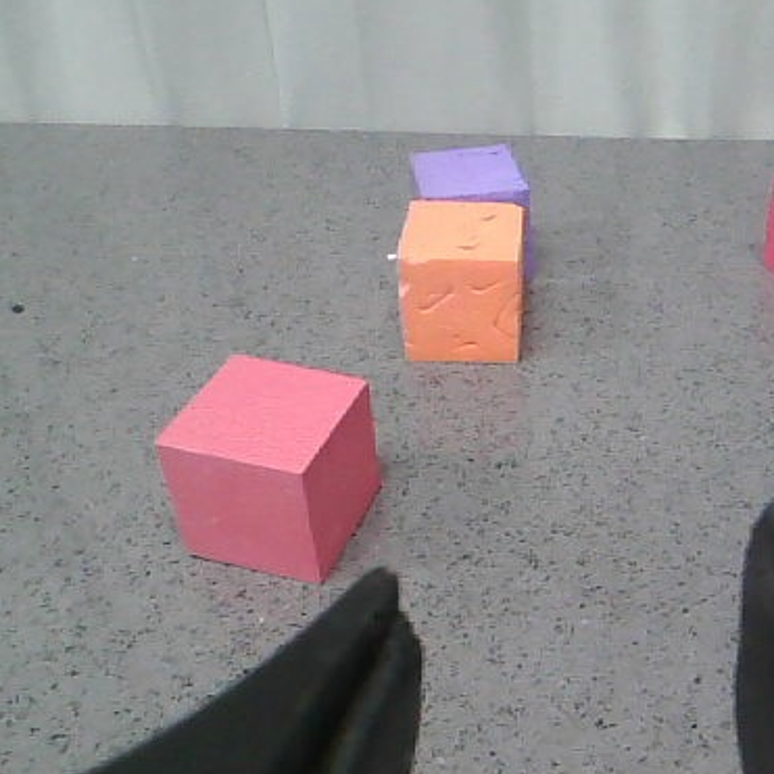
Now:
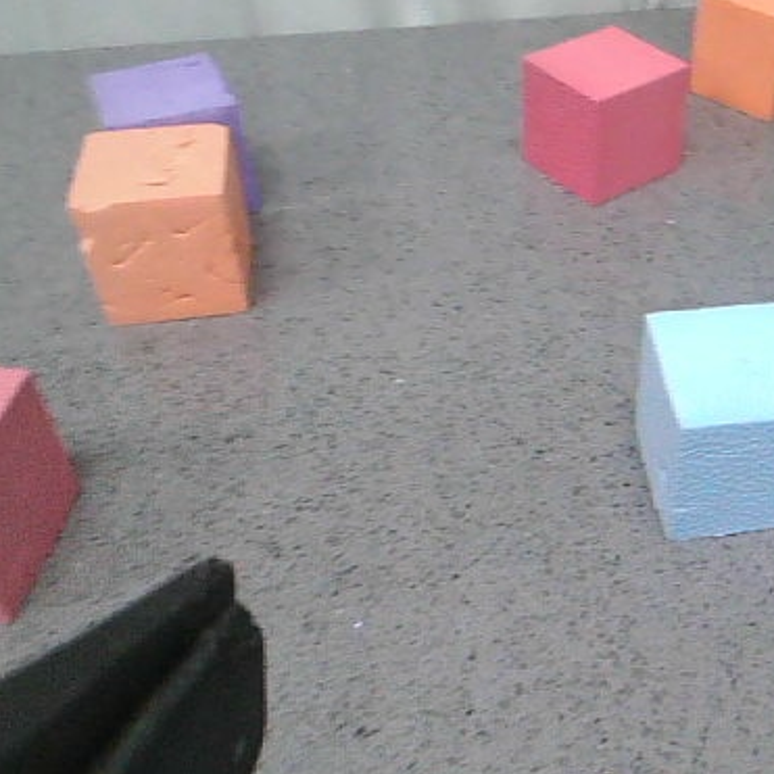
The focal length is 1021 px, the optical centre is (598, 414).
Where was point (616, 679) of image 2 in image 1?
out of view
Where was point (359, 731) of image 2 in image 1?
[599, 722]
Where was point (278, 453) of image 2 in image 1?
[538, 483]
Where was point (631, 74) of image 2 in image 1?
out of view
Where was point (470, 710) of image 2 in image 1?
[695, 724]
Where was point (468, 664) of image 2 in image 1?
[694, 685]
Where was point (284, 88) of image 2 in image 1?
[556, 181]
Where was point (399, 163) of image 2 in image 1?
[651, 254]
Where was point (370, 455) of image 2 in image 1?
[616, 496]
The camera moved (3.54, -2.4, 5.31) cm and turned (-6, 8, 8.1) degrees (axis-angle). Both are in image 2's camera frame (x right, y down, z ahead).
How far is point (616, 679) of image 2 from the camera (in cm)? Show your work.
Same point in image 1: out of view, so can't triangulate
Estimated depth ≈ 33.4 cm
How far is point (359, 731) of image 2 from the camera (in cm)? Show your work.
Same point in image 1: (599, 722)
Lens distortion: small
Without the rotation = (599, 722) rotated by (6, -8, -8.1) degrees = (493, 617)
Shift in x = 493 - 359 = 134 px
Pixels from centre = 493 - 598 = -105 px
Depth = (focal length · move right - pixels from centre · move ahead) / shift = (1021 · 3.54 - (-105) · 5.31) / 134 = (3614.34 - (-557.55)) / 134 = 4171.89 / 134 = 31.1 cm
